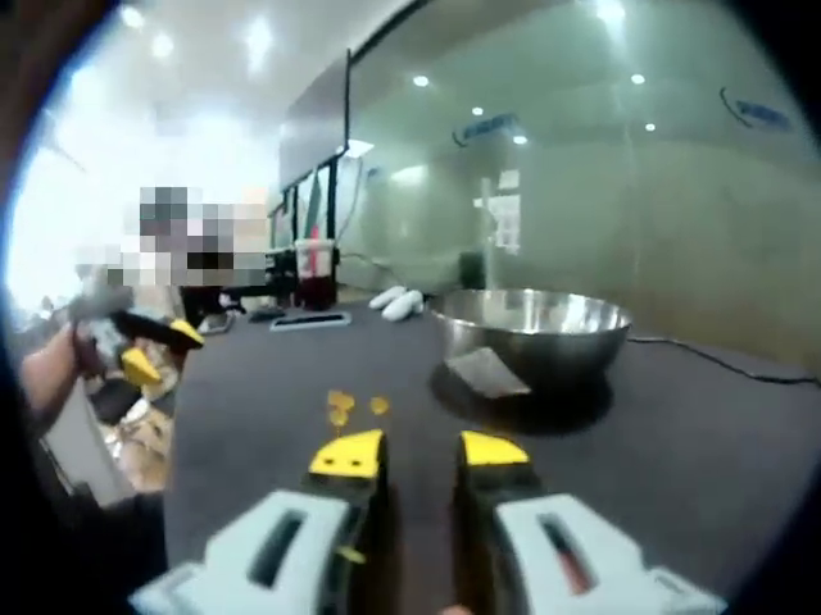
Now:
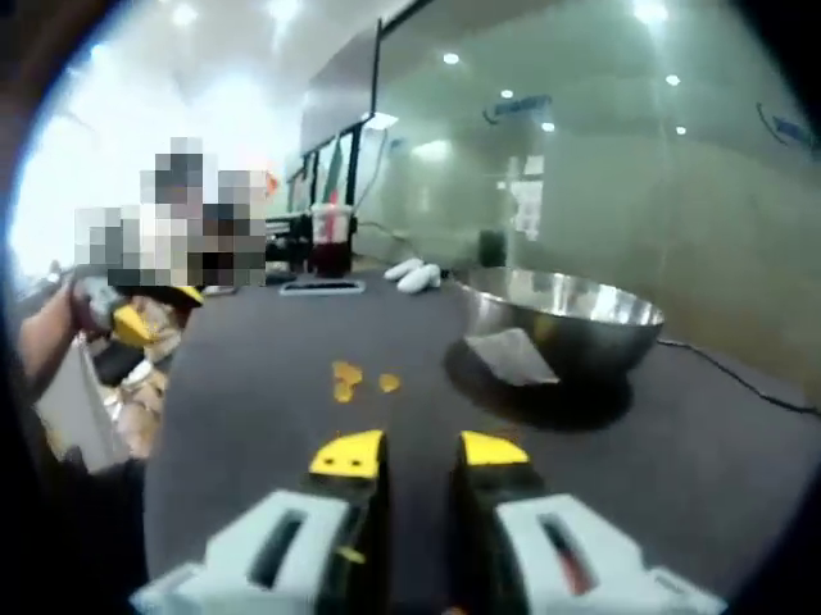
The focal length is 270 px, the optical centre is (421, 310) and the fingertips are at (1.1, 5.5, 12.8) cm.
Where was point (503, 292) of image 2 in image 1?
[476, 316]
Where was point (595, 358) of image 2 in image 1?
[564, 366]
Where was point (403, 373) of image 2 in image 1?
[391, 396]
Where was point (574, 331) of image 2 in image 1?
[542, 345]
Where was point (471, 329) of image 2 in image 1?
[448, 352]
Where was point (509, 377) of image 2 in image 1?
[486, 391]
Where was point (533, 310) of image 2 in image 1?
[503, 331]
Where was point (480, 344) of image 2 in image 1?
[458, 364]
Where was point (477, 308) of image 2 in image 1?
[452, 333]
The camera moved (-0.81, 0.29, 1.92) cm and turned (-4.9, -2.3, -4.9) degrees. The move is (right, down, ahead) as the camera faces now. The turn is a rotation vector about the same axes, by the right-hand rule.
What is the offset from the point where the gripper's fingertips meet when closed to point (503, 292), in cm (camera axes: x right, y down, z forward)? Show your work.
Match in image 1: (476, 316)
Lens distortion: too large to triangulate
Depth by eye ~ 28.2 cm
Right of the camera ~ 8.8 cm
Down from the camera ~ -1.9 cm
Offset = (right, down, depth) - fingertips = (8.8, -1.9, 28.2) - (1.1, 5.5, 12.8) = (7.7, -7.4, 15.4) cm
Between the fingers? no
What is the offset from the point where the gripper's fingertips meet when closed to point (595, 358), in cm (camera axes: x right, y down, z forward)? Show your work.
Match in image 1: (564, 366)
Lens distortion: too large to triangulate
Depth by eye ~ 13.7 cm
Right of the camera ~ 10.5 cm
Down from the camera ~ 2.9 cm
Offset = (right, down, depth) - fingertips = (10.5, 2.9, 13.7) - (1.1, 5.5, 12.8) = (9.4, -2.6, 0.9) cm
Between the fingers? no
